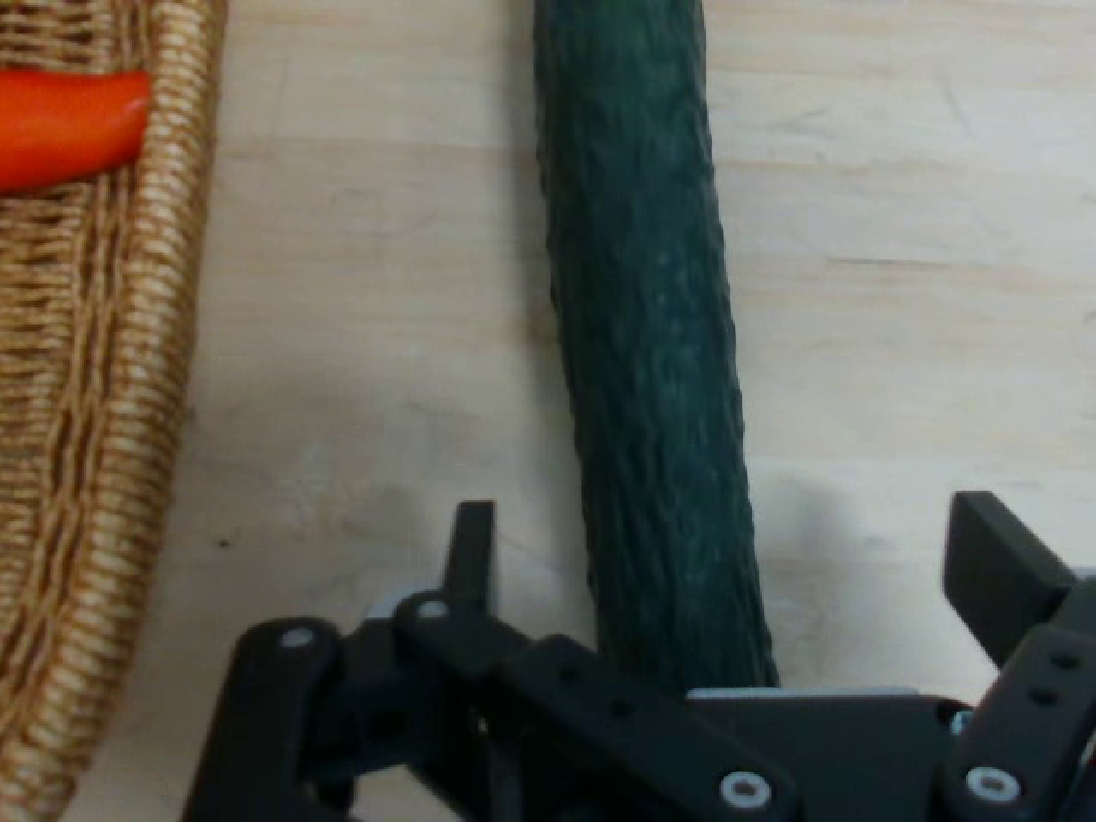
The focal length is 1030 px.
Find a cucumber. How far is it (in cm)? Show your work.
Location: (641, 343)
Endpoints: (562, 353), (733, 334)
Size in the image = √((733 - 562)² + (353 - 334)²) = 172 px
Actual size ≈ 3.6 cm
Distance = focal length · actual size / size in the image = 1030 · 3.6 / 172 = 21.6 cm
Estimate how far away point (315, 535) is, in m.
0.228
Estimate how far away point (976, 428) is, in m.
0.239
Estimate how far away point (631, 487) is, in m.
0.202
